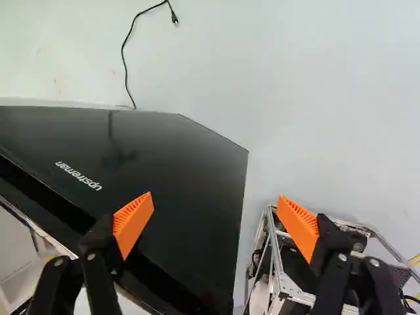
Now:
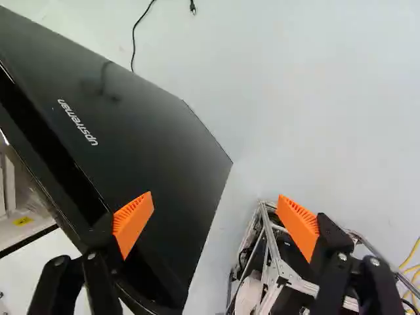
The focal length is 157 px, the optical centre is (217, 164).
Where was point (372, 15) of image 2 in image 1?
out of view
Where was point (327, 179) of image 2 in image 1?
[334, 175]
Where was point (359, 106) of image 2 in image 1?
[362, 96]
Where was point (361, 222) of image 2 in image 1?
[374, 214]
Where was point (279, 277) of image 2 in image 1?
[281, 292]
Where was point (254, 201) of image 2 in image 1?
[262, 202]
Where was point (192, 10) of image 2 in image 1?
[175, 22]
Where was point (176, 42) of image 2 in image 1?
[165, 56]
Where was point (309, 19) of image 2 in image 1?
[298, 9]
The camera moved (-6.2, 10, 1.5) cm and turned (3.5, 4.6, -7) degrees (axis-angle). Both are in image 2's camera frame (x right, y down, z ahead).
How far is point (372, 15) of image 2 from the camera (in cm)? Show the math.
In image 1: out of view, so can't triangulate
Estimated depth ≈ 70.4 cm
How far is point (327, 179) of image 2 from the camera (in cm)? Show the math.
In image 1: (334, 175)
Lens distortion: small
With the camera's turn undone = (334, 175) rotated by (-3.5, -4.6, 7) degrees = (314, 197)
Parallax in y = 197 − 179 = 18 px
Pixels from centre = 197 − 164 = 33 px
Depth = (focal length × move down − pixels from centre × move ahead) ÷ parallax = (157 × 10 − 33 × 1.5) ÷ 18 = (1570 − 49.5) ÷ 18 = 1520.5 ÷ 18 = 84.5 cm
